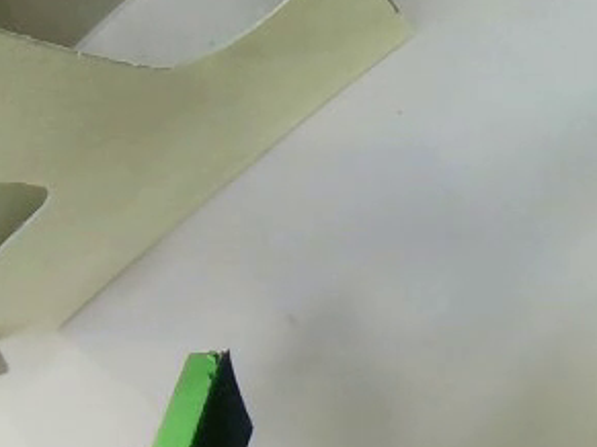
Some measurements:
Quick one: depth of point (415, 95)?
about 0.244 m

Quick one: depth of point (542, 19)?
about 0.230 m

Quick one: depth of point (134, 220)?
about 0.246 m

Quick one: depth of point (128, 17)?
about 0.279 m

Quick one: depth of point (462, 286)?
about 0.240 m

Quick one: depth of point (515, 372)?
about 0.235 m

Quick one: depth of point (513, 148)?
about 0.234 m

